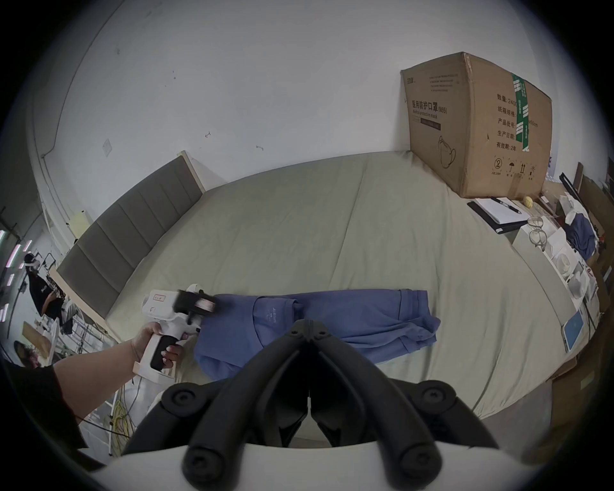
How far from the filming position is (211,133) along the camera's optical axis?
95.4cm

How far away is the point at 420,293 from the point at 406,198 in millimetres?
354

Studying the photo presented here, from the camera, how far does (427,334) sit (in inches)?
8.61

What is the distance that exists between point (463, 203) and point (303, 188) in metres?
0.61

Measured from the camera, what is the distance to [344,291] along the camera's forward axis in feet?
1.05

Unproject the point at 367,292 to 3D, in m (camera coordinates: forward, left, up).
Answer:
(0.303, -0.108, -0.081)

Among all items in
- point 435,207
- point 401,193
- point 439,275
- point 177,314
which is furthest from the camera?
point 401,193

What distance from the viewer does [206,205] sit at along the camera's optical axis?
3.141 feet

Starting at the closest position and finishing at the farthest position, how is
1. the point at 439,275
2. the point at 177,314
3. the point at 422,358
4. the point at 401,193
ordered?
the point at 422,358 → the point at 177,314 → the point at 439,275 → the point at 401,193

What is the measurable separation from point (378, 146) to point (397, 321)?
101.8 cm

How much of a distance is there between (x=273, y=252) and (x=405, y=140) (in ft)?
3.32

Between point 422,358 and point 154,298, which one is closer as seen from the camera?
point 422,358

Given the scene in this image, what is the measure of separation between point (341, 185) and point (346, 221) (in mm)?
241

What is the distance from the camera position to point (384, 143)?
0.90 metres

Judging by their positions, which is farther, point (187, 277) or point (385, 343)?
point (187, 277)

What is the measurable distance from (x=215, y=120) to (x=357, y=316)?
1296mm

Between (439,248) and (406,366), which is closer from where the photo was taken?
(406,366)

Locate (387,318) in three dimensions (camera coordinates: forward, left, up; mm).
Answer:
(255, -128, -115)

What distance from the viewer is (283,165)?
1091 millimetres

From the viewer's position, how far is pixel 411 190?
54.9 centimetres

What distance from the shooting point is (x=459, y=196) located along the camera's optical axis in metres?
0.47

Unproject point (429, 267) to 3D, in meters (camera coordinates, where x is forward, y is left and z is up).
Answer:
(0.322, -0.256, -0.045)

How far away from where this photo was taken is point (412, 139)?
2.670ft
